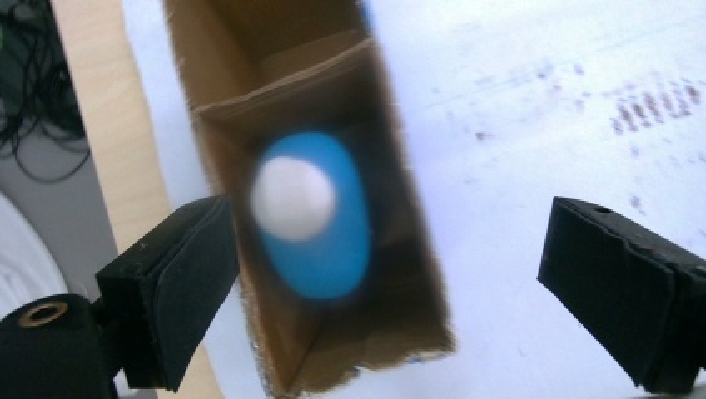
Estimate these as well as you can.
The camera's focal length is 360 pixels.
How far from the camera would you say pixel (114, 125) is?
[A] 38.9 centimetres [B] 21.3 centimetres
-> [A]
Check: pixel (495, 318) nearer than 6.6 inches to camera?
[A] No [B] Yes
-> [A]
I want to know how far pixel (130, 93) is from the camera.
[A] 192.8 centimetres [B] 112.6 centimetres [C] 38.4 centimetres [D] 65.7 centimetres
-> [C]
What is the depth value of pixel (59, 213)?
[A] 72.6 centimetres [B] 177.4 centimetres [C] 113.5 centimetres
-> [C]
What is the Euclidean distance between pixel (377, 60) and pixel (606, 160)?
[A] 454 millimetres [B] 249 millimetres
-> [B]
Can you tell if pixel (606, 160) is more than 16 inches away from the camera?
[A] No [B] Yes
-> [A]
